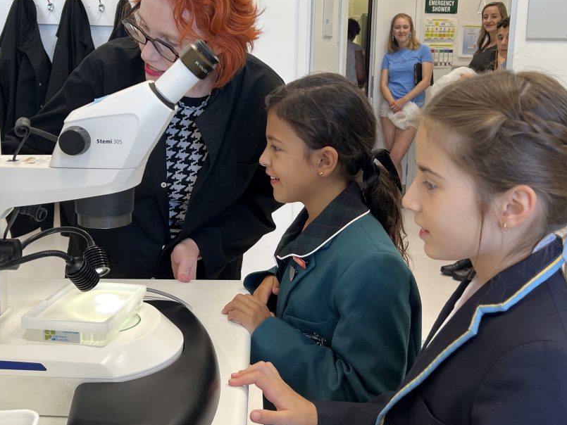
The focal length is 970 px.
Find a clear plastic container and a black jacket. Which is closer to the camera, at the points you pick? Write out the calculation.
Clear plastic container: at (84, 314), depth ≈ 105.9 cm
Black jacket: at (218, 179), depth ≈ 154.0 cm
Comparison: 105.9 < 154.0
Answer: clear plastic container
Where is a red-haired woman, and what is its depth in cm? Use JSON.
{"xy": [204, 126], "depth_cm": 151.0}
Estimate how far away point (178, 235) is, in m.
1.542
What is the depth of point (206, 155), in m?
1.539
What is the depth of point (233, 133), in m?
1.542
